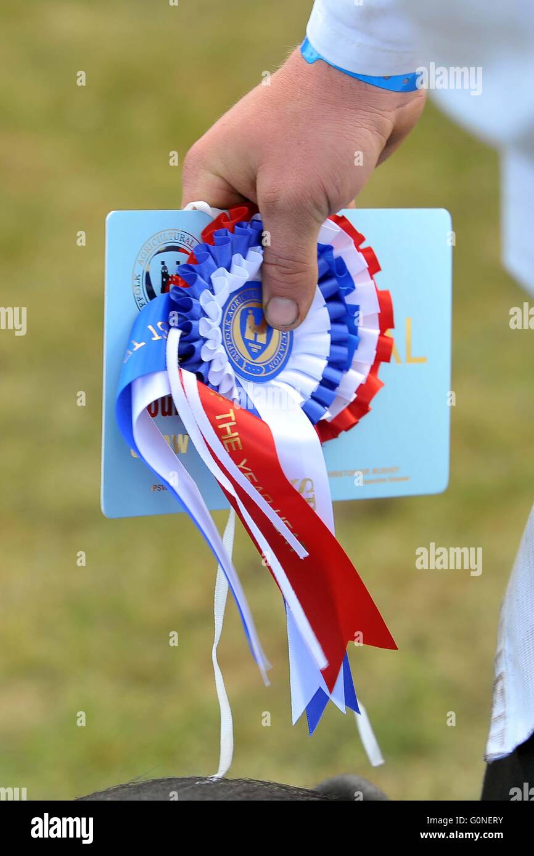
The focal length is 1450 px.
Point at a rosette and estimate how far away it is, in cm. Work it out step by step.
Pixel: (271, 425)
Edge pixels: (232, 212), (314, 725)
Size in the image = sqrt((314 - 232)^2 + (725 - 212)^2) = 520 px
True size ≈ 30.8 cm
Distance = focal length * true size / size in the image = 1450 * 30.8 / 520 = 85.9 cm
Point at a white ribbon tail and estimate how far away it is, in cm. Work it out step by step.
Pixel: (229, 487)
Edge pixels: (167, 338), (324, 667)
Size in the image = sqrt((324 - 167)^2 + (667 - 338)^2) = 365 px
True size ≈ 21.2 cm
Distance = focal length * true size / size in the image = 1450 * 21.2 / 365 = 84.2 cm
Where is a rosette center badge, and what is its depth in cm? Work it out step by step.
Pixel: (253, 337)
Edge pixels: (237, 291), (267, 379)
Size in the image = sqrt((267 - 237)^2 + (379 - 291)^2) = 93 px
True size ≈ 5.7 cm
Distance = focal length * true size / size in the image = 1450 * 5.7 / 93 = 88.9 cm
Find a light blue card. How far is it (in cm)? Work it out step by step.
Pixel: (398, 406)
Edge pixels: (105, 355), (449, 363)
Size in the image = sqrt((449 - 105)^2 + (363 - 355)^2) = 344 px
True size ≈ 22.5 cm
Distance = focal length * true size / size in the image = 1450 * 22.5 / 344 = 94.8 cm
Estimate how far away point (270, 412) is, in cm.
88.1
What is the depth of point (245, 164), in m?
0.839
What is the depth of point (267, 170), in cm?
82.0
